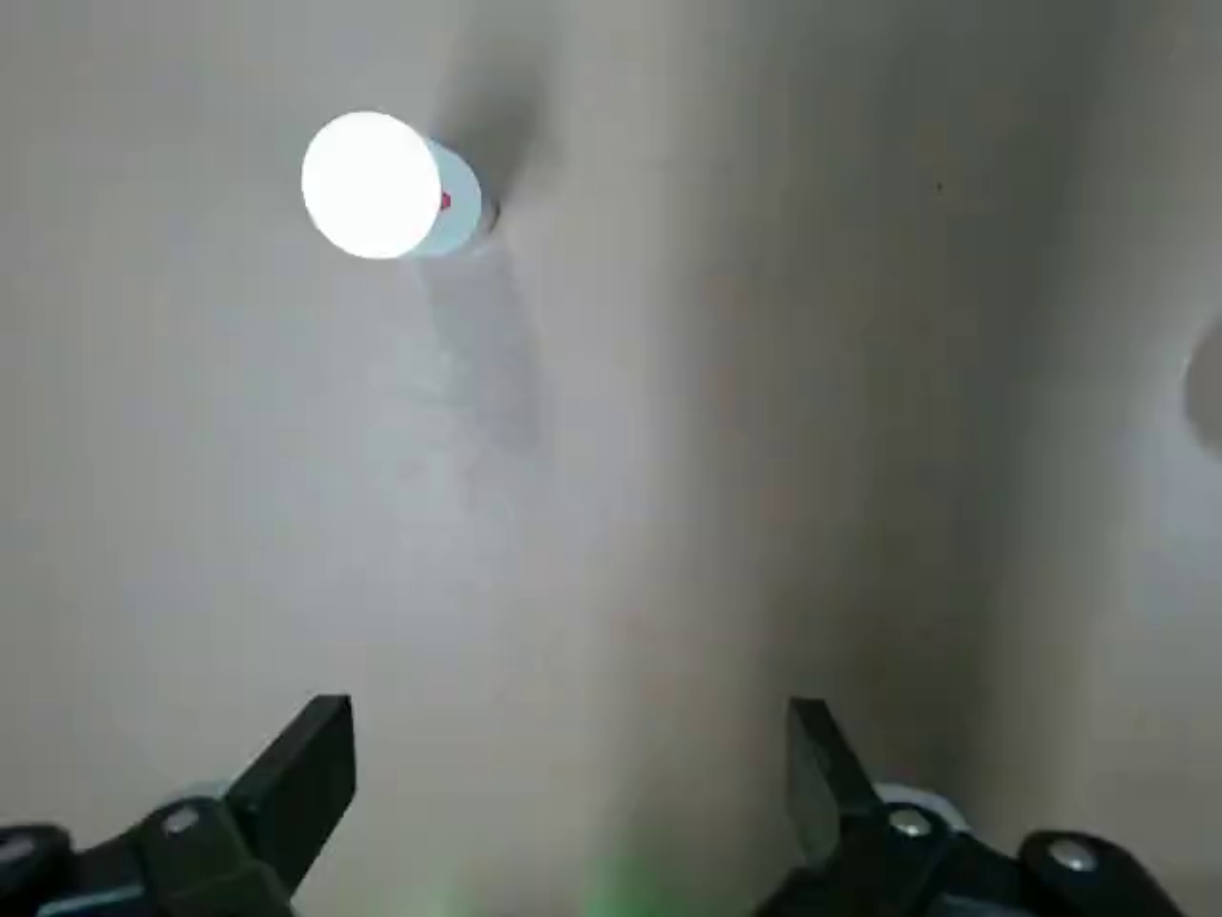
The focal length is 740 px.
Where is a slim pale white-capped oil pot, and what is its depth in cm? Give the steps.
Pixel: (388, 188)
Opposite edges: (358, 257), (427, 136)
Size in the image = √((427 − 358)² + (257 − 136)²) = 139 px
Physical size ≈ 5.9 cm
Depth = focal length × physical size / size in the image = 740 × 5.9 / 139 = 31.4 cm
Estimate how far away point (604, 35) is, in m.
0.456
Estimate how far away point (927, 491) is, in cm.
54.6
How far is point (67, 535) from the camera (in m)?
0.541
